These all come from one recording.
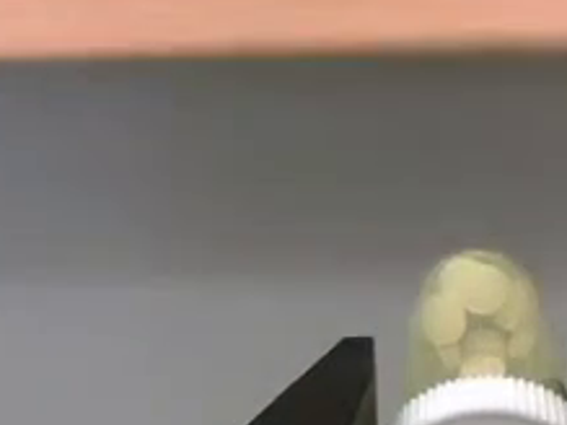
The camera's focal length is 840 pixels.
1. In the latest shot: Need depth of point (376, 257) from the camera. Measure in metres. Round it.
About 0.21 m
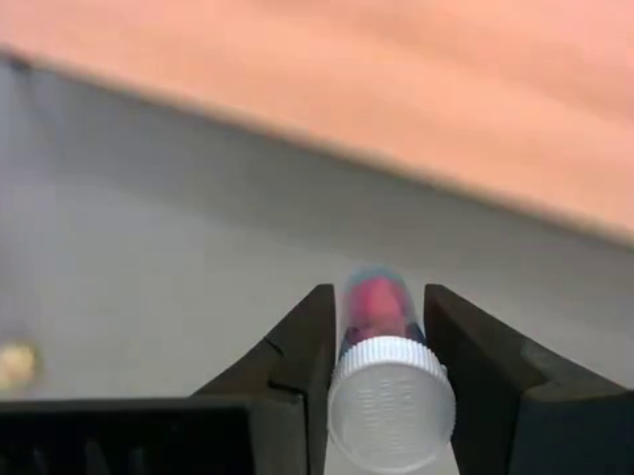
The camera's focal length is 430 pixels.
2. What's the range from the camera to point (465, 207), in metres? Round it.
About 0.25 m
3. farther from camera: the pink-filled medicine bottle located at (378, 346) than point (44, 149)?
No
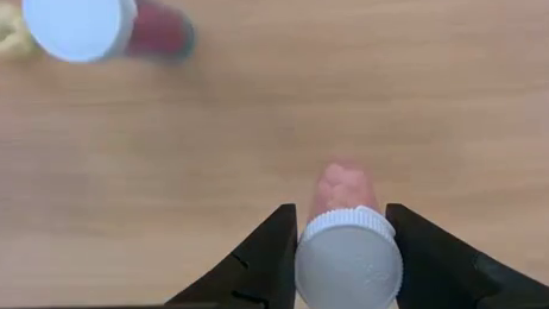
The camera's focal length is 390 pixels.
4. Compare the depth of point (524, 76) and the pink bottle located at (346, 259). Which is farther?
Point (524, 76)
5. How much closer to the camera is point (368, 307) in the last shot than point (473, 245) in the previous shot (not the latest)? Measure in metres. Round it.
0.16 m
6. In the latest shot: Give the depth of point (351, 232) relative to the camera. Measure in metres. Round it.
About 0.09 m
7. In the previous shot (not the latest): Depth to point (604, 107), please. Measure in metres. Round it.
About 0.20 m
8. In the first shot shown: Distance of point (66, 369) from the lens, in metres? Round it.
About 0.23 m
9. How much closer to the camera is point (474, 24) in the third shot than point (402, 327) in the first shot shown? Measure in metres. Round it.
0.06 m
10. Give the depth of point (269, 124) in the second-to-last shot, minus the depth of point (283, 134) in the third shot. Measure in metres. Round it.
0.04 m
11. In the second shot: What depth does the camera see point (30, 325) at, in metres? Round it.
About 0.27 m
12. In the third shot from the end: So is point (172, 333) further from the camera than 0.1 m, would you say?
Yes
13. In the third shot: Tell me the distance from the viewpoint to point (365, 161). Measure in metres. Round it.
About 0.16 m
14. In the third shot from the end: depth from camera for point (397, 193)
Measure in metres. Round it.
About 0.20 m
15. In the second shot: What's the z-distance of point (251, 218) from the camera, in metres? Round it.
About 0.26 m
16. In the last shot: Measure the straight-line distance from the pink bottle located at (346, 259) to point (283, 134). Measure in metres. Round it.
About 0.08 m
